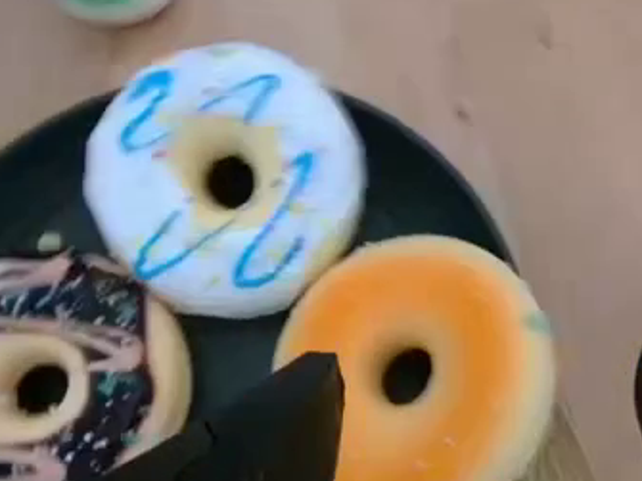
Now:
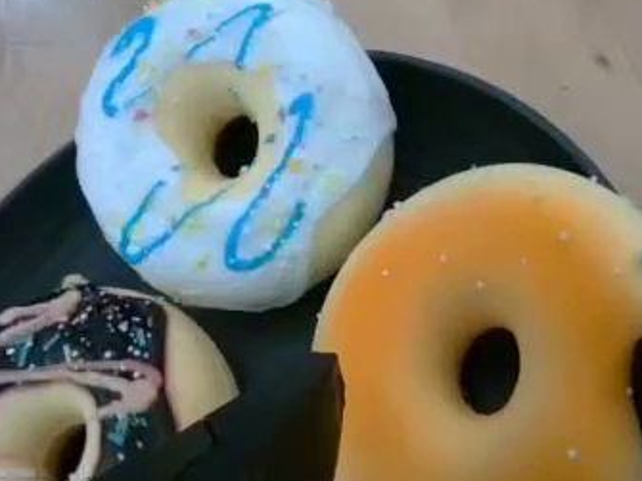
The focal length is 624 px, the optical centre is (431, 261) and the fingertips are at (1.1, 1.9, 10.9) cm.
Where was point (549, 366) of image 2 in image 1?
[455, 383]
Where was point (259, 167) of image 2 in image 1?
[264, 206]
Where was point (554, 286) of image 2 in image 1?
[466, 331]
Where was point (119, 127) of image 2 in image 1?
[137, 161]
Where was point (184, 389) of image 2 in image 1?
[160, 360]
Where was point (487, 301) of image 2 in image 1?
[419, 333]
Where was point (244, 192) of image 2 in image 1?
[252, 225]
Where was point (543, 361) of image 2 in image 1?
[451, 379]
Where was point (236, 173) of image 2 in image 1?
[237, 206]
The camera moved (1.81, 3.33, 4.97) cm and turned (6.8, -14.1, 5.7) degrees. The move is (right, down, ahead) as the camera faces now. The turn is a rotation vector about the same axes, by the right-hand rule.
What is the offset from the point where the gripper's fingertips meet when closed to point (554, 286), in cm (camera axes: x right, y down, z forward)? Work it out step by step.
Match in image 1: (466, 331)
Lens distortion: small
Without the rotation = (466, 331) rotated by (-6.8, 14.1, -5.7) degrees = (639, 401)
Parallax in y = 401 - 286 = 115 px
Pixels from centre = 401 - 261 = 140 px
Depth = (focal length * move down - pixels from centre * move ahead) / parallax = (624 * 3.33 - 140 * 4.97) / 115 = (2077.92 - 695.8) / 115 = 1382.12 / 115 = 12.0 cm
Right of the camera = (x - centre x) * depth / focal length = (554 - 431) * 12.0 / 624 = 2.4 cm
Down from the camera = (y - centre y) * depth / focal length = (286 - 261) * 12.0 / 624 = 0.5 cm
Offset = (right, down, depth) - fingertips = (2.4, 0.5, 12.0) - (1.1, 1.9, 10.9) = (1.3, -1.4, 1.1) cm
Between the fingers? maybe
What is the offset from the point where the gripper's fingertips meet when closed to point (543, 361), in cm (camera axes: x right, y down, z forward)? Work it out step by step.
Match in image 1: (451, 379)
Lens distortion: small
Without the rotation = (451, 379) rotated by (-6.8, 14.1, -5.7) degrees = (629, 454)
Parallax in y = 454 - 361 = 93 px
Pixels from centre = 454 - 261 = 193 px
Depth = (focal length * move down - pixels from centre * move ahead) / parallax = (624 * 3.33 - 193 * 4.97) / 93 = (2077.92 - 959.21) / 93 = 1118.71 / 93 = 12.0 cm
Right of the camera = (x - centre x) * depth / focal length = (543 - 431) * 12.0 / 624 = 2.2 cm
Down from the camera = (y - centre y) * depth / focal length = (361 - 261) * 12.0 / 624 = 1.9 cm
Offset = (right, down, depth) - fingertips = (2.2, 1.9, 12.0) - (1.1, 1.9, 10.9) = (1.1, 0.0, 1.1) cm
Between the fingers? maybe
